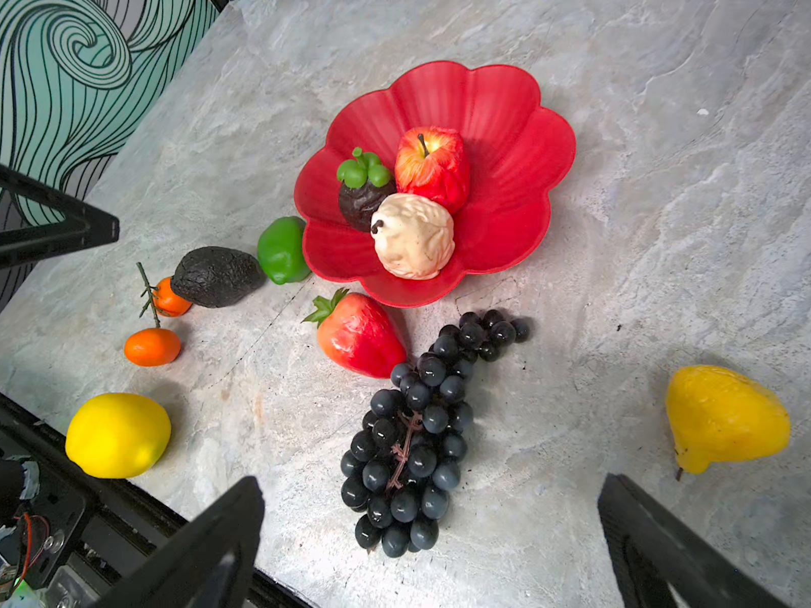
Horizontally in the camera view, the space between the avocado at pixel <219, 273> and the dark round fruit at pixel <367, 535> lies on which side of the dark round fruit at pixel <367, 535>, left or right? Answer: left
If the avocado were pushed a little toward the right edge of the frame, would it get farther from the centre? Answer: no
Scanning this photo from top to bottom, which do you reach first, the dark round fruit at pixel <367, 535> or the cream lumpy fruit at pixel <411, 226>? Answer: the cream lumpy fruit
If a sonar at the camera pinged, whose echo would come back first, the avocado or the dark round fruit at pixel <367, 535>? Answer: the dark round fruit
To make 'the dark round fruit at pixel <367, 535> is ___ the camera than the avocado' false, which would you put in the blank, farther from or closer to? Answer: farther from
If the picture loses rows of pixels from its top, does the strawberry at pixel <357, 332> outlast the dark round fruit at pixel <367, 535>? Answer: no
